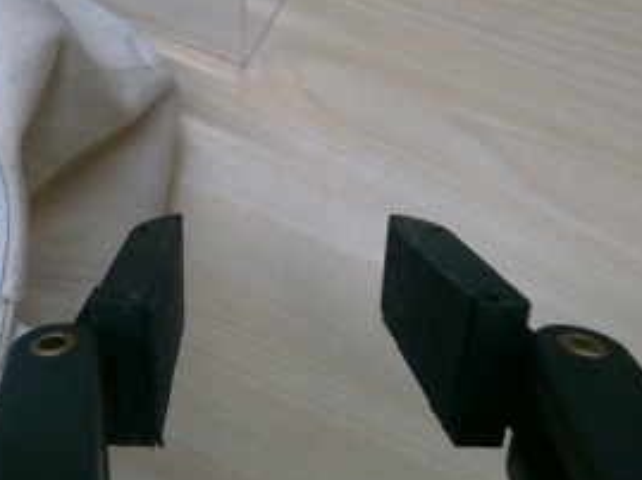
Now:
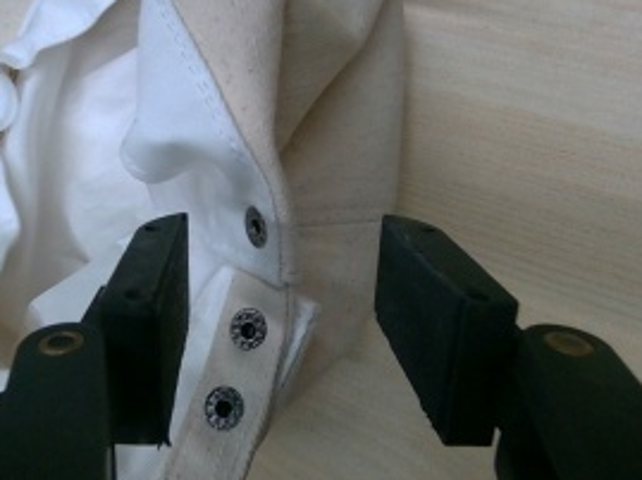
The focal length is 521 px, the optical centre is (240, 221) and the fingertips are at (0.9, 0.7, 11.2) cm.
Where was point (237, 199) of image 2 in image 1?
out of view
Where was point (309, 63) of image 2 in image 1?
[76, 108]
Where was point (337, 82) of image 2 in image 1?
[107, 151]
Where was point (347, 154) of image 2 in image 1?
[106, 217]
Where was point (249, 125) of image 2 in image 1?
out of view
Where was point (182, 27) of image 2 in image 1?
out of view
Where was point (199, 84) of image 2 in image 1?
out of view
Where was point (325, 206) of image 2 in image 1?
[76, 262]
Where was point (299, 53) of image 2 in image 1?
[67, 95]
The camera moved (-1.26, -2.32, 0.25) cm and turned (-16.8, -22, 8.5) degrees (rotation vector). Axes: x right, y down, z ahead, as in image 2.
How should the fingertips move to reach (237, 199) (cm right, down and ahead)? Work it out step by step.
Same point in image 1: out of view, so can't triangulate
Estimated depth ≈ 9.9 cm
Right of the camera = (x − centre x) × depth ÷ focal length = (237 − 240) × 9.9 ÷ 521 = -0.1 cm
Down from the camera = (y − centre y) × depth ÷ focal length = (199 − 221) × 9.9 ÷ 521 = -0.4 cm
From the fingertips = (right, down, depth) − fingertips = (-0.1, -0.4, 9.9) − (0.9, 0.7, 11.2) = (-1.0, -1.1, -1.3) cm
Is that point where the fingertips would close? maybe
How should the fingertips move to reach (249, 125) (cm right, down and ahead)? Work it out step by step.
Same point in image 1: out of view, so can't triangulate
Estimated depth ≈ 9.0 cm
Right of the camera = (x − centre x) × depth ÷ focal length = (249 − 240) × 9.0 ÷ 521 = 0.2 cm
Down from the camera = (y − centre y) × depth ÷ focal length = (125 − 221) × 9.0 ÷ 521 = -1.7 cm
From the fingertips = (right, down, depth) − fingertips = (0.2, -1.7, 9.0) − (0.9, 0.7, 11.2) = (-0.7, -2.4, -2.2) cm
Is that point where the fingertips would close? no
